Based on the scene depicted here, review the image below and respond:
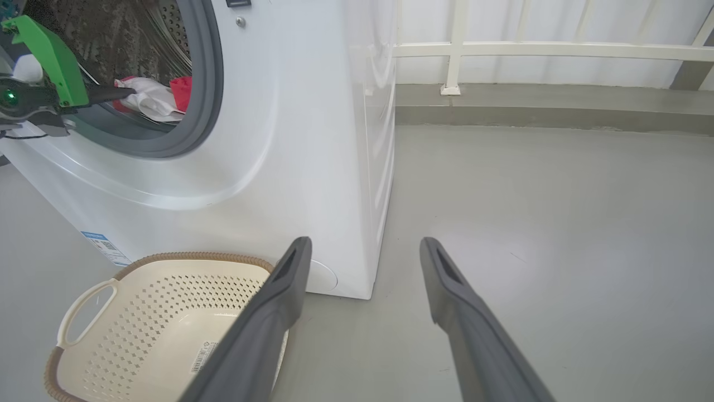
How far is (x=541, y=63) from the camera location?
0.969 m

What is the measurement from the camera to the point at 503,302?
1.510 ft

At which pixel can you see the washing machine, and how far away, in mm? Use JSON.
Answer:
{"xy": [312, 139], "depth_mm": 272}

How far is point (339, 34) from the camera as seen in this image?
20.6cm

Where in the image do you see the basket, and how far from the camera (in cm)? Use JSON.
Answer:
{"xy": [155, 301], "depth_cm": 45.8}

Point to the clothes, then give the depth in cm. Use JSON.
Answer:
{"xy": [150, 100], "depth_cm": 37.9}

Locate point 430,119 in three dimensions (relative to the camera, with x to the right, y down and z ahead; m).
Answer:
(0.267, -0.280, 0.970)

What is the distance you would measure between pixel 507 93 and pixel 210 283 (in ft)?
3.586

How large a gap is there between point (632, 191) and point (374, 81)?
28.53 inches

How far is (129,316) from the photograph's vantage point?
419 mm

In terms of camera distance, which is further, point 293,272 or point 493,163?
point 493,163

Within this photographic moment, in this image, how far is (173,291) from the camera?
0.472m

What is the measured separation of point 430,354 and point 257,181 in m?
0.358

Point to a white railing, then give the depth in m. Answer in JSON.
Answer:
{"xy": [457, 51], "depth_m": 0.899}

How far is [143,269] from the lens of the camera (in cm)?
43.1

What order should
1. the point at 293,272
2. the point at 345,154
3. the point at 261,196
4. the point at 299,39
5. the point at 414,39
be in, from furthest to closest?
the point at 414,39, the point at 261,196, the point at 345,154, the point at 299,39, the point at 293,272

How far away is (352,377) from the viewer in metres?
0.401

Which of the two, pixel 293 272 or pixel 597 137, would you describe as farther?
pixel 597 137

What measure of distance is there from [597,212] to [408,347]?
0.529 metres

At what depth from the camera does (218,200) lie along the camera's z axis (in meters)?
0.367

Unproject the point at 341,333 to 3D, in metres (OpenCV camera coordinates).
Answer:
(-0.024, 0.225, 0.451)
